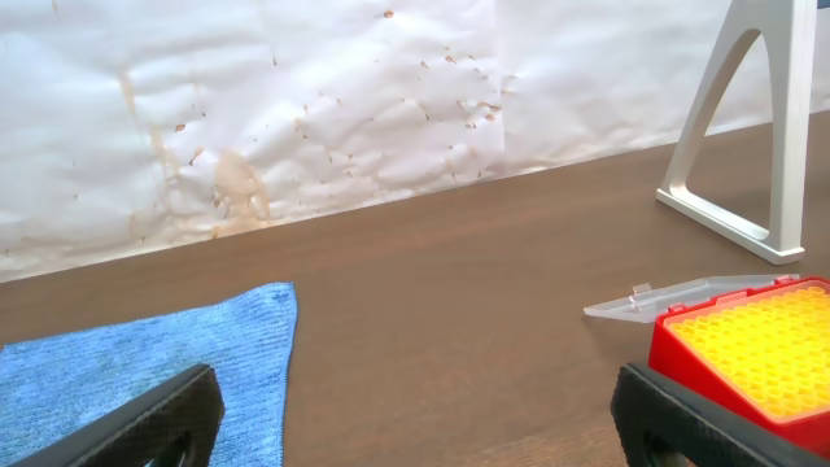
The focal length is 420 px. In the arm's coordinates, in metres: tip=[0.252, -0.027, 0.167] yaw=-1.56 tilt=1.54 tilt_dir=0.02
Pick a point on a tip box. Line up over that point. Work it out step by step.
Tip box: pixel (759, 350)
Where the gripper would land: below the image
Error right in the image ~ 0.176 m
Error up in the image ~ 0.120 m
Image right, in the arm's axes = (cos(yaw), sin(yaw)) = (cos(-1.56), sin(-1.56)) = (0.011, -1.000)
Image up, in the arm's axes = (-sin(yaw), cos(yaw)) = (1.000, 0.011)
Move = error right * image right + error up * image up = 0.176 * (0.011, -1.000) + 0.120 * (1.000, 0.011) = (0.122, -0.175) m
Target = tip + move = (0.252, -0.027) + (0.122, -0.175) = (0.374, -0.202) m
Distance to move = sqrt(0.122**2 + (-0.175)**2) = 0.213 m
Lined up before moving (within 0.02 m)? 0.213 >= 0.02, so no
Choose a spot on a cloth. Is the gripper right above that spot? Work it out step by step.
Cloth: pixel (144, 357)
Where the gripper would land: below the image
Error right in the image ~ -0.278 m
Error up in the image ~ 0.198 m
Image right, in the arm's axes = (cos(yaw), sin(yaw)) = (cos(-1.56), sin(-1.56)) = (0.011, -1.000)
Image up, in the arm's axes = (-sin(yaw), cos(yaw)) = (1.000, 0.011)
Move = error right * image right + error up * image up = -0.278 * (0.011, -1.000) + 0.198 * (1.000, 0.011) = (0.195, 0.280) m
Target = tip + move = (0.252, -0.027) + (0.195, 0.280) = (0.447, 0.253) m
Distance to move = sqrt(0.195**2 + 0.280**2) = 0.341 m
Lined up (within 0.02 m)? 0.341 >= 0.02, so no
